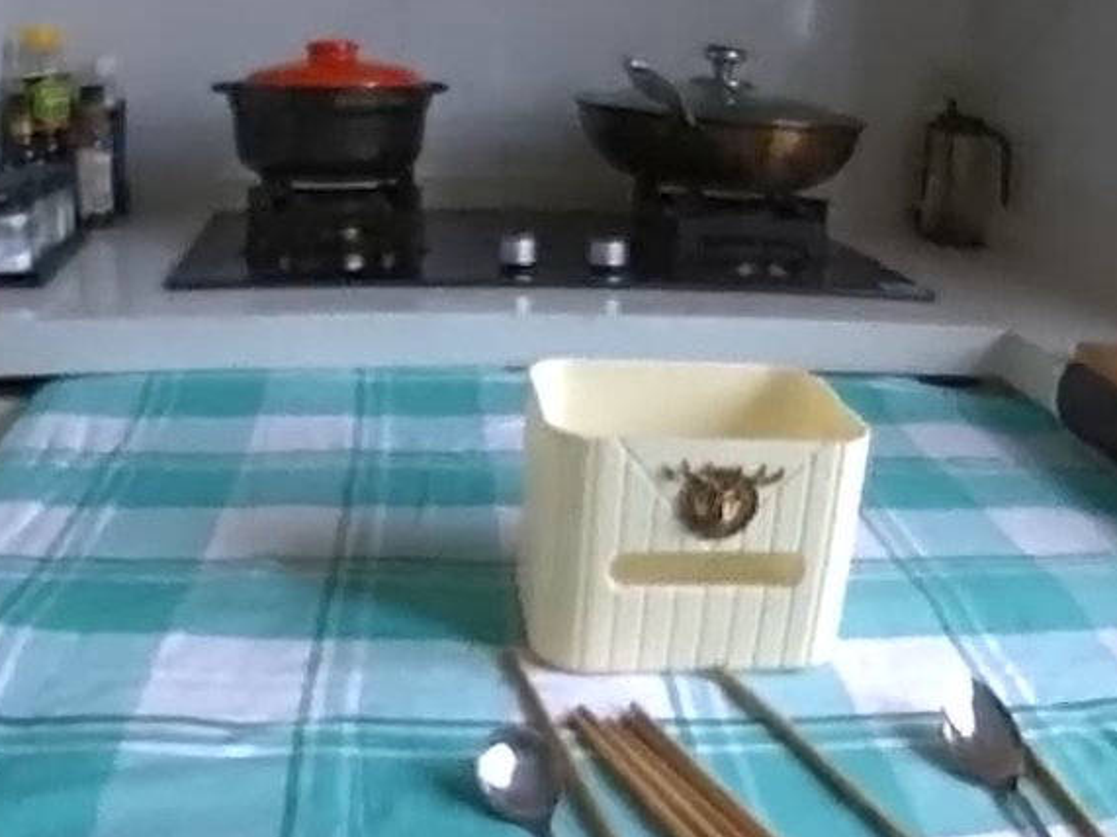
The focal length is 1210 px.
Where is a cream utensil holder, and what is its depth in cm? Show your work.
Location: (687, 499)
Edges: (523, 514), (856, 522)
Span in the image = sqrt((856 - 523)**2 + (522 - 514)**2) = 333 px
Physical span ~ 16.4 cm
Depth = focal length * physical span / span in the image = 1210 * 16.4 / 333 = 59.6 cm
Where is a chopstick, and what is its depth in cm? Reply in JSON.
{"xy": [589, 808], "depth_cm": 49.2}
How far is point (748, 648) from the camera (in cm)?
59.4
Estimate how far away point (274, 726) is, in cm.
55.1
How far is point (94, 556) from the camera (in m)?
0.71
